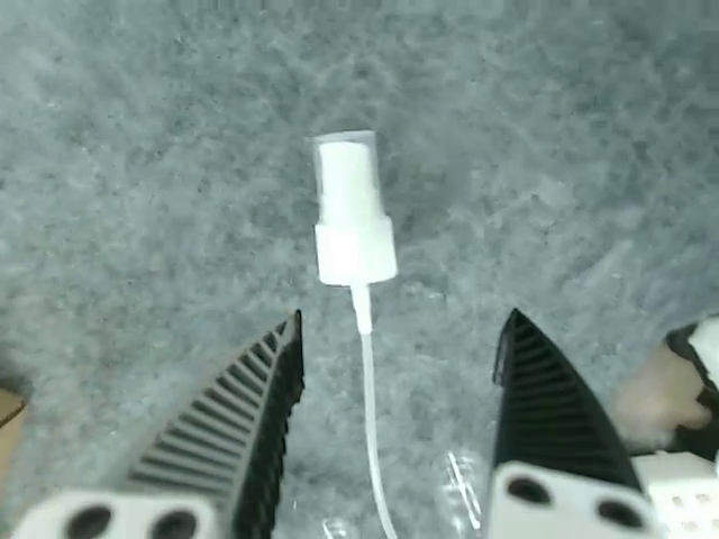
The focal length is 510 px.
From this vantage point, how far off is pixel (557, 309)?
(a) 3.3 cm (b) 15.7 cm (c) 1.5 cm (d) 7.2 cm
(b)
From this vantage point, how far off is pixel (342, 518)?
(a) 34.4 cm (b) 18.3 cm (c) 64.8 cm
(b)
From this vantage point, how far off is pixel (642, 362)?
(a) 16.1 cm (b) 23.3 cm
(a)
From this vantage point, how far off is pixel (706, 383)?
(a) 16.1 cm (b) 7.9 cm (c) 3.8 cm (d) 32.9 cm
(a)
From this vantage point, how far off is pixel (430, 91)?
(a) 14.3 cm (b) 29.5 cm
(a)
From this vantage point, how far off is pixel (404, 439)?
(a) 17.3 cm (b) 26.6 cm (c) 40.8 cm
(a)
